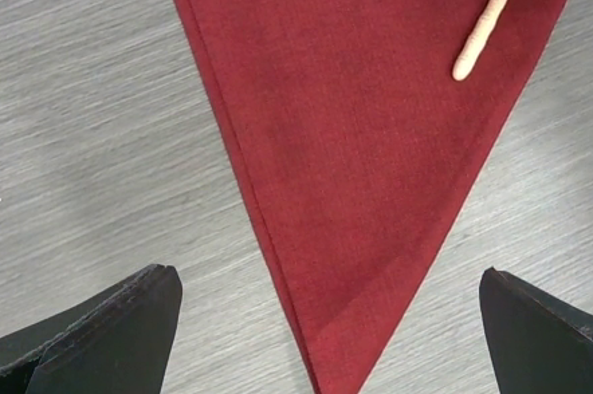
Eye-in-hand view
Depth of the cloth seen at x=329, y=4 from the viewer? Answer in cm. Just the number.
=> 34.0
